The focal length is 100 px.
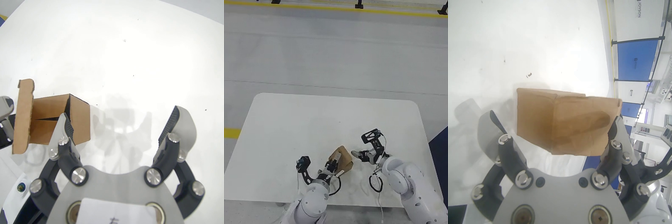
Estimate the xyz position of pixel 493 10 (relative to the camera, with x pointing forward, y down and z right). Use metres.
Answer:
(0.115, -0.124, -0.082)

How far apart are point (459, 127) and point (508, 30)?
13.8 cm

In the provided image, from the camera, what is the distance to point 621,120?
0.360 ft

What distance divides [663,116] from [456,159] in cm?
692.4

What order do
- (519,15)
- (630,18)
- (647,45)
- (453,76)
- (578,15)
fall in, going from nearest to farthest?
1. (453,76)
2. (519,15)
3. (578,15)
4. (630,18)
5. (647,45)

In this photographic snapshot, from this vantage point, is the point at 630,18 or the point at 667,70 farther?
the point at 667,70

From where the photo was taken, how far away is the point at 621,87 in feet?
12.308

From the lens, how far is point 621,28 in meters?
2.230

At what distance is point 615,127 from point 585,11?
34.9cm

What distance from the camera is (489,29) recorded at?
117mm

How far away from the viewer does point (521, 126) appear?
15.9 centimetres

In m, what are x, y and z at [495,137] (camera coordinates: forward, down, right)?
(0.086, 0.022, -0.054)

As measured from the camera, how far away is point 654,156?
16.769 feet

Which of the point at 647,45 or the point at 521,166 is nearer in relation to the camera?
the point at 521,166

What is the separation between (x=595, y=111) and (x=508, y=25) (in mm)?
165

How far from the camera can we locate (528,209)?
0.047 meters

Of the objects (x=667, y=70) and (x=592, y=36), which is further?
(x=667, y=70)

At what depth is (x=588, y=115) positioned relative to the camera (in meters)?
0.126

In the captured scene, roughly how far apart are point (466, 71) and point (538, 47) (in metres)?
0.117

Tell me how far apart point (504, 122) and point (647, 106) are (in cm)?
651.6

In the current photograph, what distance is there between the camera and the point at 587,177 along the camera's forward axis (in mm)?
61

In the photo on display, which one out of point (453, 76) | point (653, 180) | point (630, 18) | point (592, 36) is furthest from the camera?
point (630, 18)

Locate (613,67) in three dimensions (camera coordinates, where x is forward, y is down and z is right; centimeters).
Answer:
(318.7, -144.7, 172.1)
